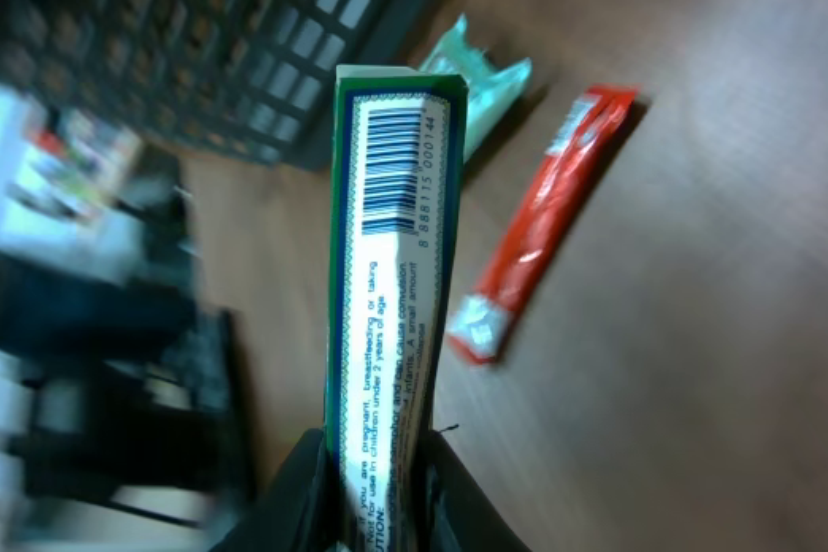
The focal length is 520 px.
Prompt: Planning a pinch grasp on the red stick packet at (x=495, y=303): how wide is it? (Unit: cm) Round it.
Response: ~3 cm.

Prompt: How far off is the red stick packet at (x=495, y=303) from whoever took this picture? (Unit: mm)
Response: ~263 mm.

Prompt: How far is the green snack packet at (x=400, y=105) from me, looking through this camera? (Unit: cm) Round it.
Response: ~8 cm.

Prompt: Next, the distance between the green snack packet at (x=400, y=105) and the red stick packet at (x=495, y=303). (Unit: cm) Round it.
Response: ~20 cm.

